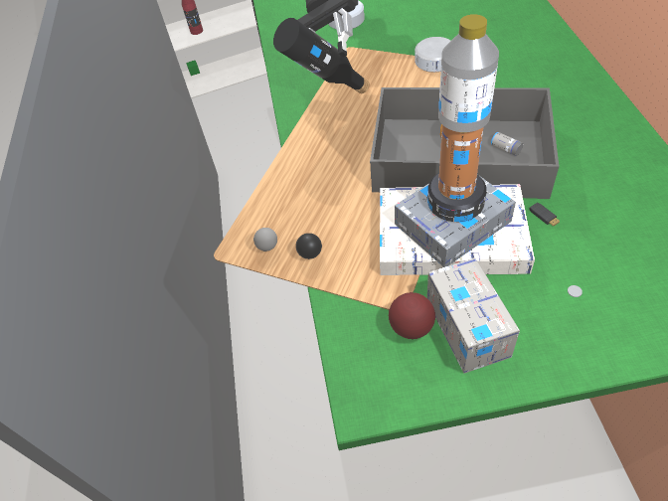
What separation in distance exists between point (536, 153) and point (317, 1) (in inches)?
19.37

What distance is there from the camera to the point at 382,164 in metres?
0.98

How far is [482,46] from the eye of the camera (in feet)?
2.17

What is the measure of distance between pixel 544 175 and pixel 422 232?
0.24 metres

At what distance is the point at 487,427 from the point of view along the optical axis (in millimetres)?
1665

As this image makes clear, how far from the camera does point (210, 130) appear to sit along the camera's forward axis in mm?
2606

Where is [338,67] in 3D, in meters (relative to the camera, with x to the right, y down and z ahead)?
(0.008, -0.335, 1.059)

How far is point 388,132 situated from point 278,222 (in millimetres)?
290

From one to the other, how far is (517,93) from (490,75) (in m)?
0.42

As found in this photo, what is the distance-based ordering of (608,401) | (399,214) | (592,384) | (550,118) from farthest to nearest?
(608,401), (550,118), (399,214), (592,384)

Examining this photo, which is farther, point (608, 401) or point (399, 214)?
point (608, 401)

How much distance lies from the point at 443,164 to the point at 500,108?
356 mm

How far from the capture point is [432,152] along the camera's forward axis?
107.7 centimetres

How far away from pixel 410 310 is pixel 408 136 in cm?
43.0

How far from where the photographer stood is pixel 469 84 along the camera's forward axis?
0.68m

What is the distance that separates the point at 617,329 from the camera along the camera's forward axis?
2.720 feet

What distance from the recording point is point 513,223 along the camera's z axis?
915 mm

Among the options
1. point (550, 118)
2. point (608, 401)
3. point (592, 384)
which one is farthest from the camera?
point (608, 401)

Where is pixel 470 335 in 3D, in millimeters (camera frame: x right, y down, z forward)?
(178, 111, 760)

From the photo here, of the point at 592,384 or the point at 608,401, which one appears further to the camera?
the point at 608,401

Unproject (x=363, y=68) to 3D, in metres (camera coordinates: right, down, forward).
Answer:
(0.064, -0.397, 1.265)

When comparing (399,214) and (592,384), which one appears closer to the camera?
(592,384)

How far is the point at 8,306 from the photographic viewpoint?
0.59 metres
